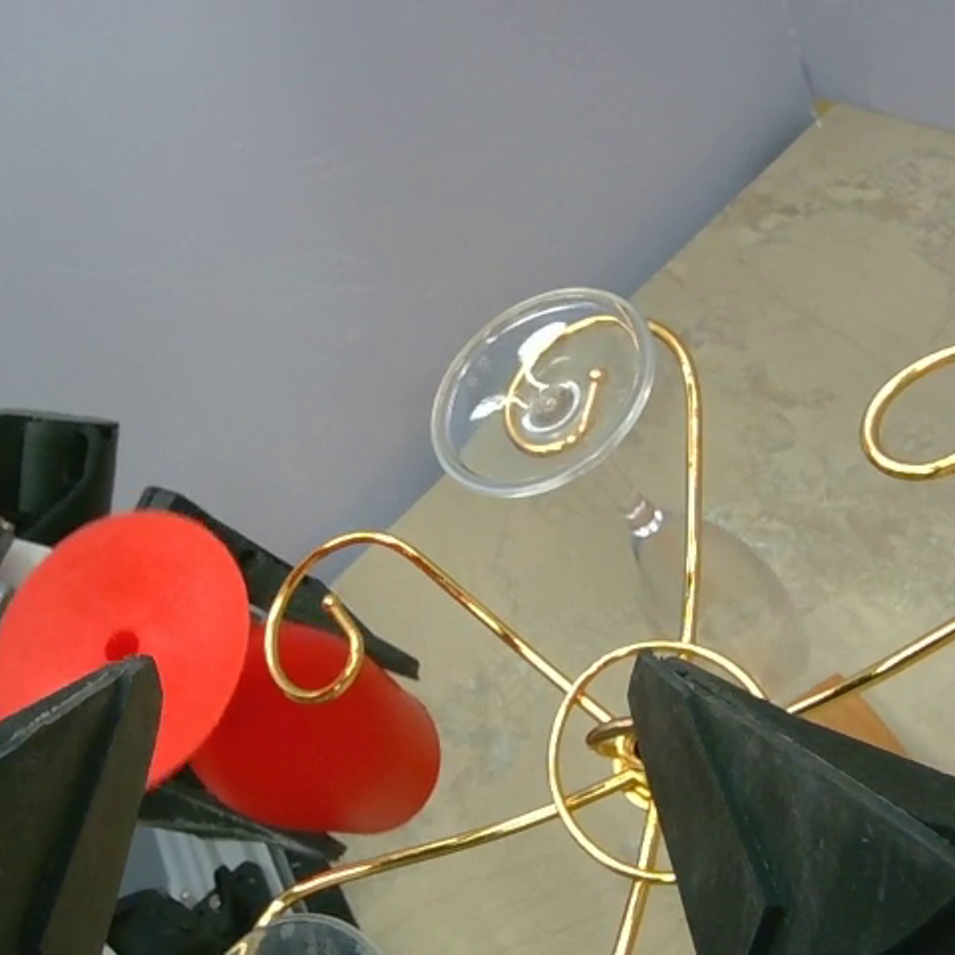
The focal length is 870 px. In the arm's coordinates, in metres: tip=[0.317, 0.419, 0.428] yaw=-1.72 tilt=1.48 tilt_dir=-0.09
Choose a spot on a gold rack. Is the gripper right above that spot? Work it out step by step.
Gold rack: pixel (611, 741)
Going straight down, the gripper lands at: (604, 792)
Error right in the image ≈ 0.008 m
Error up in the image ≈ 0.005 m
Image right, in the arm's axes = (cos(yaw), sin(yaw)) = (cos(-1.72), sin(-1.72)) = (-0.149, -0.989)
Image up, in the arm's axes = (-sin(yaw), cos(yaw)) = (0.989, -0.149)
Move = error right × image right + error up × image up = 0.008 × (-0.149, -0.989) + 0.005 × (0.989, -0.149) = (0.004, -0.009) m
Target = tip + move = (0.317, 0.419) + (0.004, -0.009) = (0.321, 0.410) m
Distance to move = √(0.004² + (-0.009)²) = 0.010 m
Lined up (within 0.02 m)? 0.010 < 0.02, so yes
